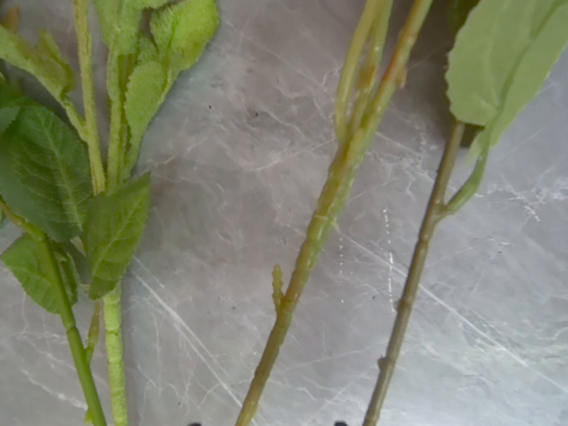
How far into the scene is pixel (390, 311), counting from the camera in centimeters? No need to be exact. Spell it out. fifteen centimetres
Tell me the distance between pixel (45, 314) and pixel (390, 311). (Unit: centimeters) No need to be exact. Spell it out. sixteen centimetres
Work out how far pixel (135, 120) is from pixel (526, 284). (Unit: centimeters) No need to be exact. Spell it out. seventeen centimetres
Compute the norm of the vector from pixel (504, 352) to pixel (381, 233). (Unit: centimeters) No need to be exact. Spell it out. seven centimetres
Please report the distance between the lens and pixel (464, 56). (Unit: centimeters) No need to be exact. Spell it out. ten centimetres
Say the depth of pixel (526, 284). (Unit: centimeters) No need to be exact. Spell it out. fourteen centimetres
